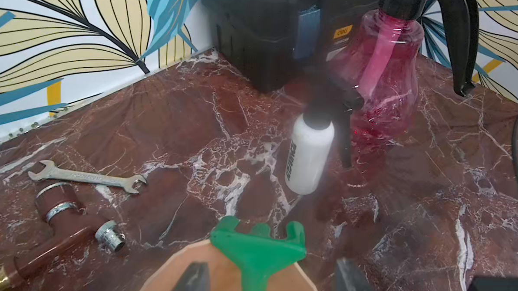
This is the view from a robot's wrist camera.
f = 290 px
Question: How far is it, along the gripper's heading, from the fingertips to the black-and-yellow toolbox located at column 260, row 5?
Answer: Along the gripper's pointing direction, the black-and-yellow toolbox located at column 260, row 5 lies ahead of the fingertips by 14.7 inches.

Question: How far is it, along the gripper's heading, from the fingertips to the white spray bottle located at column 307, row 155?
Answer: Along the gripper's pointing direction, the white spray bottle located at column 307, row 155 lies ahead of the fingertips by 8.6 inches.

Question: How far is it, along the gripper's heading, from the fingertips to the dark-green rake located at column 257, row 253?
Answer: Along the gripper's pointing direction, the dark-green rake located at column 257, row 253 lies ahead of the fingertips by 3.3 inches.

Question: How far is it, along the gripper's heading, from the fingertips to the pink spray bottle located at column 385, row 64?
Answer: Along the gripper's pointing direction, the pink spray bottle located at column 385, row 64 lies ahead of the fingertips by 11.9 inches.

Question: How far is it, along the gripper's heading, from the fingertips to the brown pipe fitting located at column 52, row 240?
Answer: Along the gripper's pointing direction, the brown pipe fitting located at column 52, row 240 lies ahead of the fingertips by 6.0 inches.

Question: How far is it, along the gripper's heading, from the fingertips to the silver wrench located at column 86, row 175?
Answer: Along the gripper's pointing direction, the silver wrench located at column 86, row 175 lies ahead of the fingertips by 9.5 inches.

